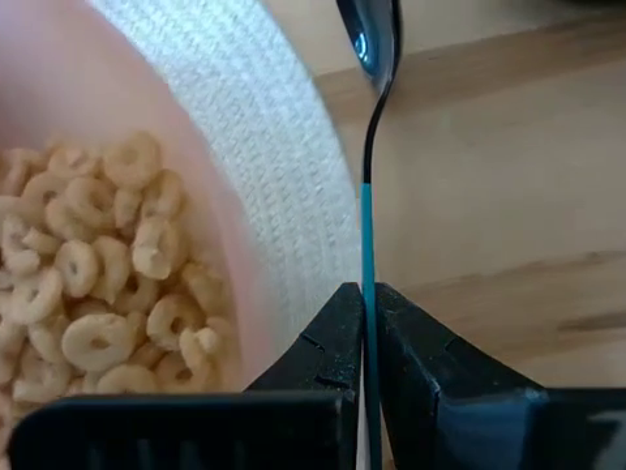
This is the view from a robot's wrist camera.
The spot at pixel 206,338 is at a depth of 0.12 meters.
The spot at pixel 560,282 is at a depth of 0.12 meters.
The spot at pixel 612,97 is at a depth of 0.12 meters.
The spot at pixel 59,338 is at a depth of 0.12 meters.
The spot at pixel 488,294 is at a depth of 0.13 meters.
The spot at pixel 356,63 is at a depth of 0.14 meters.
